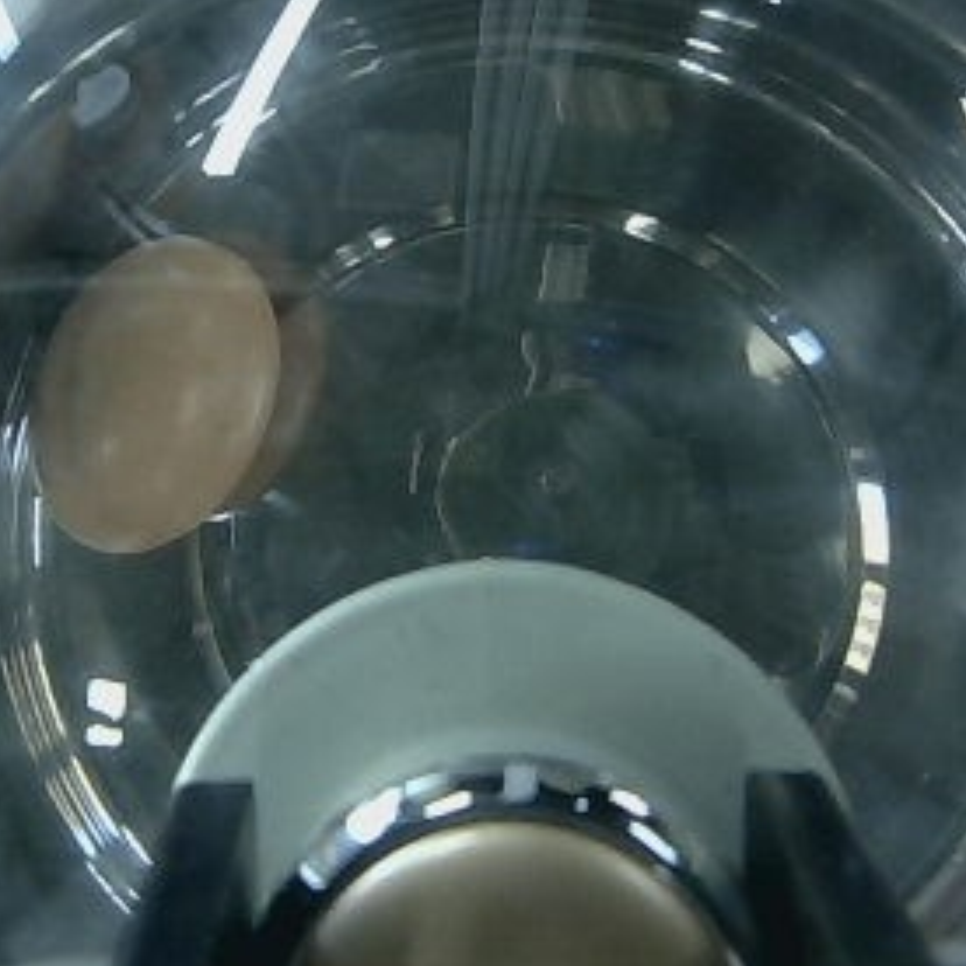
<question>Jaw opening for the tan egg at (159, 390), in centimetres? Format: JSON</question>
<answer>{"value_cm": 3.9}</answer>
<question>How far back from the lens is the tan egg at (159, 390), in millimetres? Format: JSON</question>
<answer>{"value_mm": 264}</answer>
